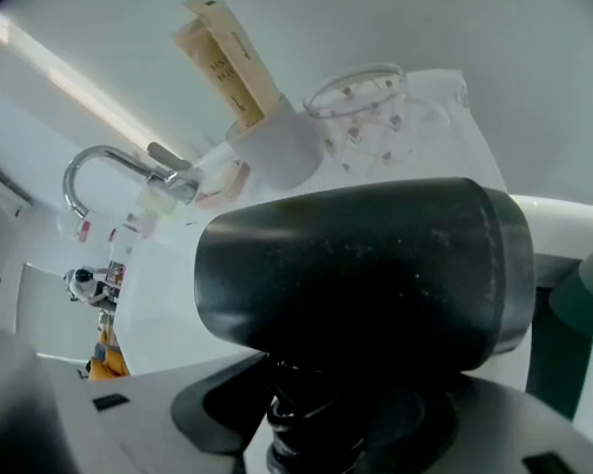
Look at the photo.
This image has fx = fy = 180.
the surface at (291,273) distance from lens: 3 inches
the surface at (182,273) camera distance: 14 inches
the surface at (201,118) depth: 18 inches
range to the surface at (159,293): 15 inches
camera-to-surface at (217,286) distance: 3 inches
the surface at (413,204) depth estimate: 2 inches
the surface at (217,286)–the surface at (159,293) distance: 18 inches
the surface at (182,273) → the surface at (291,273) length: 15 inches
